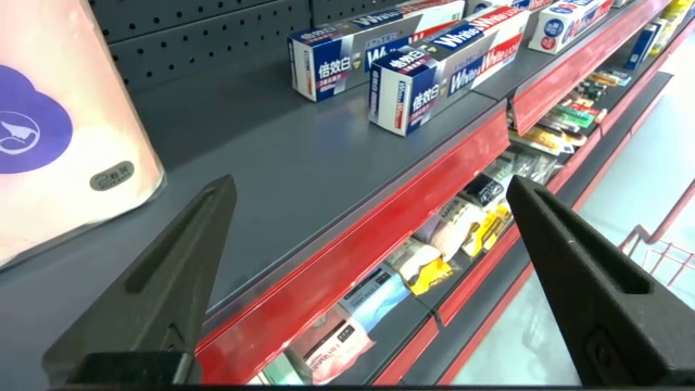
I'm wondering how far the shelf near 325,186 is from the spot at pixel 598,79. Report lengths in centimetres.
134 cm
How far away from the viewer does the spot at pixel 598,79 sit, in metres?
1.21 m
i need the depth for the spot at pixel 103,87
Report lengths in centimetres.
21 cm
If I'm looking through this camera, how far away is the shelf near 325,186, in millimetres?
272 mm
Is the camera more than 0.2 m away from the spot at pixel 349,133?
yes
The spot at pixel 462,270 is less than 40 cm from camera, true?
no
